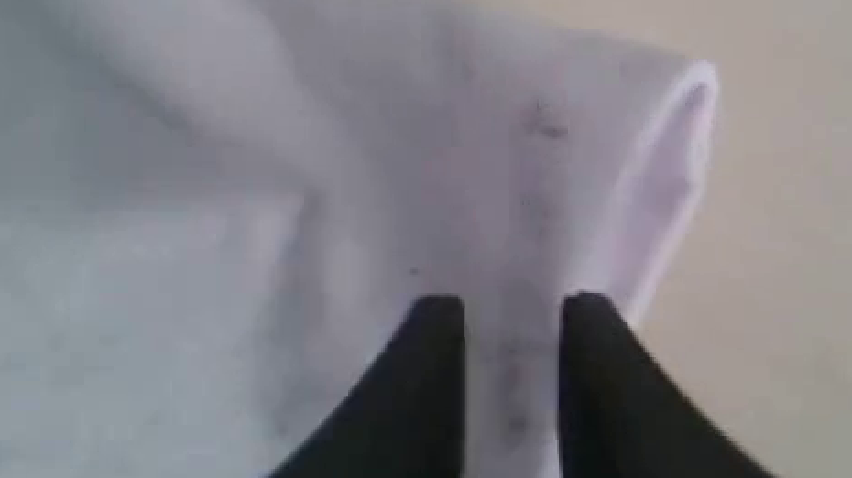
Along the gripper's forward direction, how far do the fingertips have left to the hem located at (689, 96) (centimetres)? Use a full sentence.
Projected onto the approach axis, the distance from the fingertips to the hem located at (689, 96) comes to 6.8 centimetres.
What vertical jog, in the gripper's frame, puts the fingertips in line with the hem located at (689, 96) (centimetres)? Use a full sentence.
The gripper's vertical error to the hem located at (689, 96), expressed in its own frame, is 1.3 centimetres up.
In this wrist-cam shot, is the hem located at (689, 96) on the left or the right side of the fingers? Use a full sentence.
Measured against the claw, the hem located at (689, 96) lies right.
